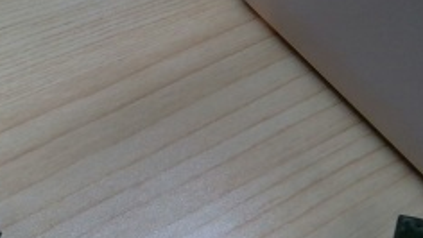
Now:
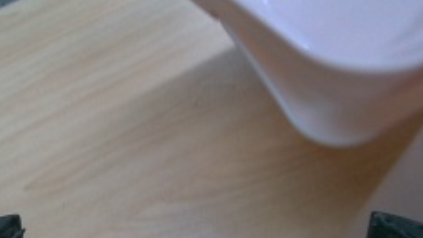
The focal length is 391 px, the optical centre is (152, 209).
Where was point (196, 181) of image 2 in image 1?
out of view
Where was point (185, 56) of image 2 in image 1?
out of view
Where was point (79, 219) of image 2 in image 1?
out of view
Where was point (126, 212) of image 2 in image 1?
out of view
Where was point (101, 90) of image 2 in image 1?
out of view
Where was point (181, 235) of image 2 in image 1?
out of view
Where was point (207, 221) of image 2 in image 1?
out of view
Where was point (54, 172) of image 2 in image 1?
out of view
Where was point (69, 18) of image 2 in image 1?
out of view
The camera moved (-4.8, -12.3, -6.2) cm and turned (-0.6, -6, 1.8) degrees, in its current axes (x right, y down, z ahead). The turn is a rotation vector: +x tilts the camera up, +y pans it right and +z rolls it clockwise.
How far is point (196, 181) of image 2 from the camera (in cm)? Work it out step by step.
Same point in image 1: out of view, so can't triangulate
Estimated depth ≈ 24.1 cm
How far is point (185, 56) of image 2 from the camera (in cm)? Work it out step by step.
Same point in image 1: out of view, so can't triangulate
Estimated depth ≈ 28.5 cm
